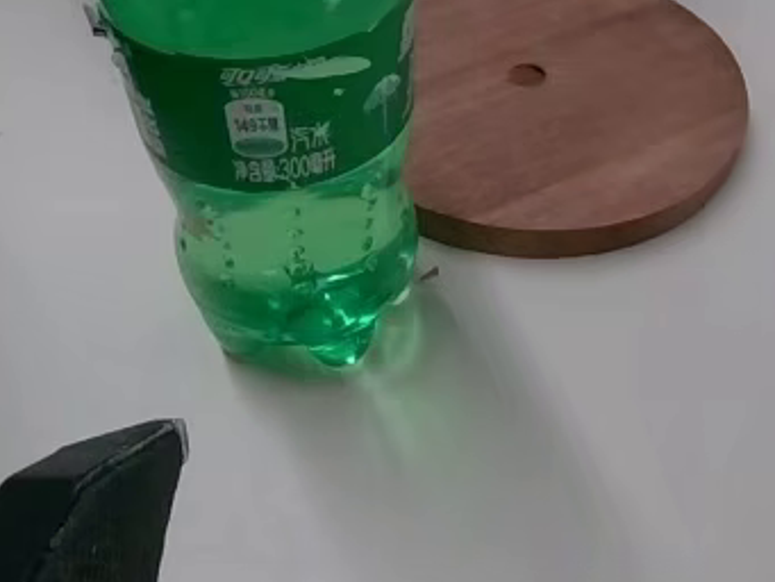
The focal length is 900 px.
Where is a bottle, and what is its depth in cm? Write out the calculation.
Pixel: (264, 112)
Opposite edges: (130, 93), (409, 89)
Size in the image = sqrt((409 - 130)^2 + (93 - 89)^2) = 279 px
Physical size: about 5.3 cm
Depth = focal length * physical size / size in the image = 900 * 5.3 / 279 = 17.1 cm
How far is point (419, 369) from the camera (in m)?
0.233
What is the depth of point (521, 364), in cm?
23.4
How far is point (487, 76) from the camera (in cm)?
29.0
